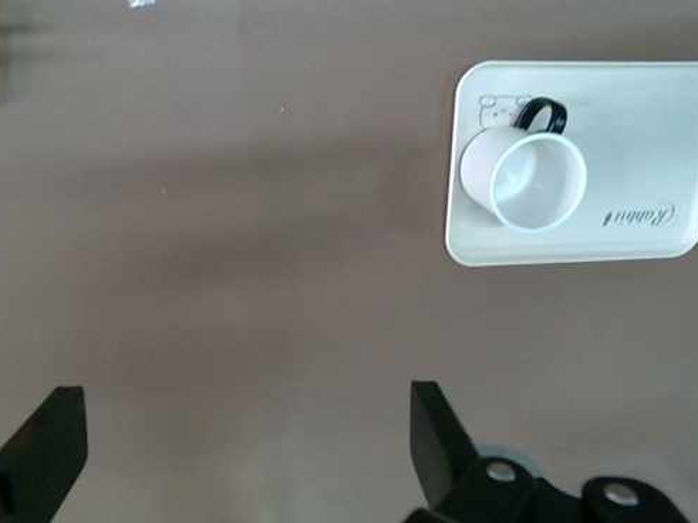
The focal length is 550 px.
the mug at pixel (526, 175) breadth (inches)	4.0
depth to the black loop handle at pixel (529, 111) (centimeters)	55.4
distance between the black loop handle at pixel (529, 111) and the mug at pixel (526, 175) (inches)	3.0
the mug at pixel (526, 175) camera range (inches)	23.4
